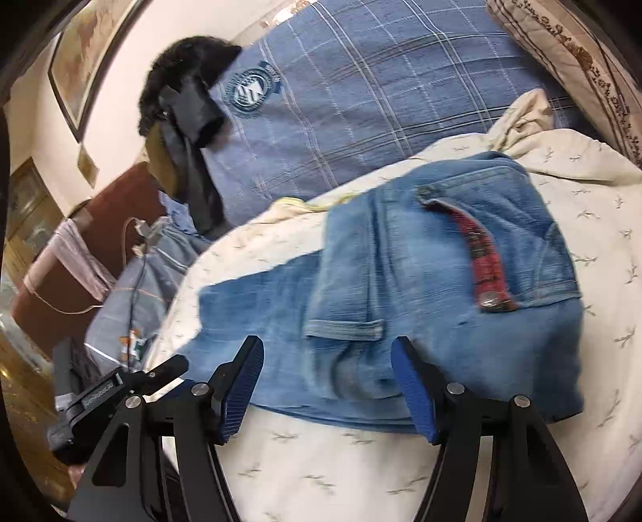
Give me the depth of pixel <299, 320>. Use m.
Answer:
0.206 m.
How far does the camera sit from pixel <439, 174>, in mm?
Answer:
152 mm.
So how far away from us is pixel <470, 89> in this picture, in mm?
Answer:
239 mm.
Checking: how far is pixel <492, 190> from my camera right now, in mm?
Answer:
123 mm.
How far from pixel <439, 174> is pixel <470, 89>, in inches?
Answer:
10.1 in.
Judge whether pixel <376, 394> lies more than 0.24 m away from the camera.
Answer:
Nope.
